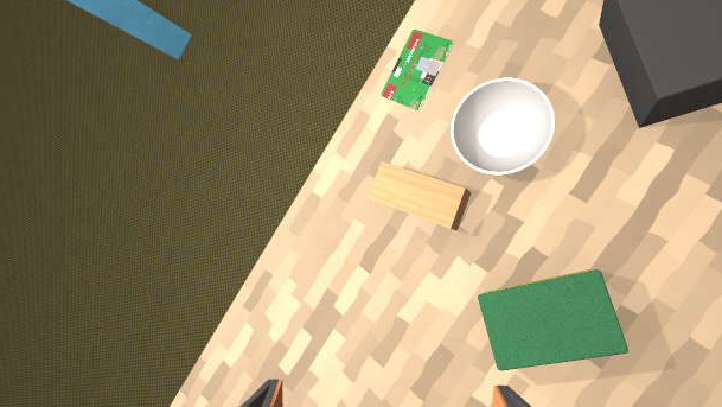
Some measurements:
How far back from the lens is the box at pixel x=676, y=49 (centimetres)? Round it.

30 centimetres

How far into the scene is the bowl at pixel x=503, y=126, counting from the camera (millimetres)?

421 millimetres

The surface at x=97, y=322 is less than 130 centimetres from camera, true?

no

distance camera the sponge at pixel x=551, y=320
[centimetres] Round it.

35 centimetres

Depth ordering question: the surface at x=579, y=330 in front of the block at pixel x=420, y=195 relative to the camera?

yes

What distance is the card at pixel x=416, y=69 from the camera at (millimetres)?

473 millimetres

